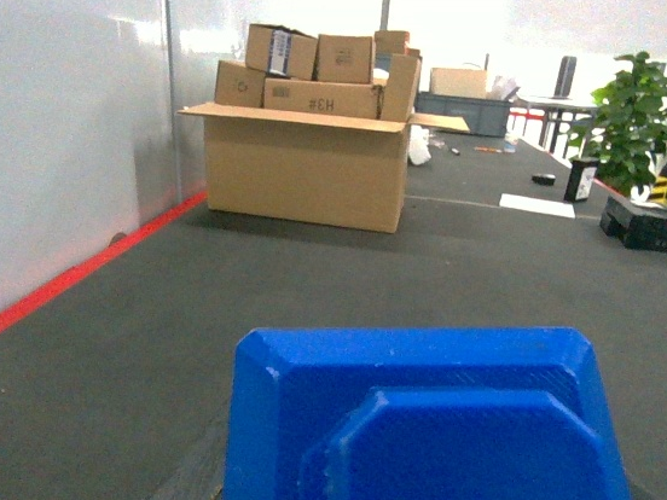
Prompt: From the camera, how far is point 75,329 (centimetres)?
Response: 68.3

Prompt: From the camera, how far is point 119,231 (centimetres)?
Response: 100.4

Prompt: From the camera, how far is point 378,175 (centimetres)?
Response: 109.3

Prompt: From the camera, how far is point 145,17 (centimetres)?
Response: 102.0

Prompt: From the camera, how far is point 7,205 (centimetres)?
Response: 72.1

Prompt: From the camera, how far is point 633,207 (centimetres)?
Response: 115.6

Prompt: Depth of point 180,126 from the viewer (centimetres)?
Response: 122.7

